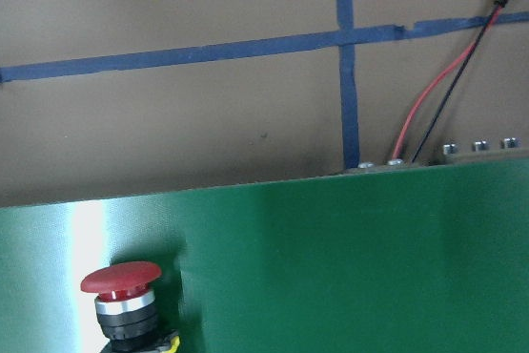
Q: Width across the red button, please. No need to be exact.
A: 17 mm
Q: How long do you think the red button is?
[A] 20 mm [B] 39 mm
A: B
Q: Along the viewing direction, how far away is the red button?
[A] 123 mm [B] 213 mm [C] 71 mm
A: B
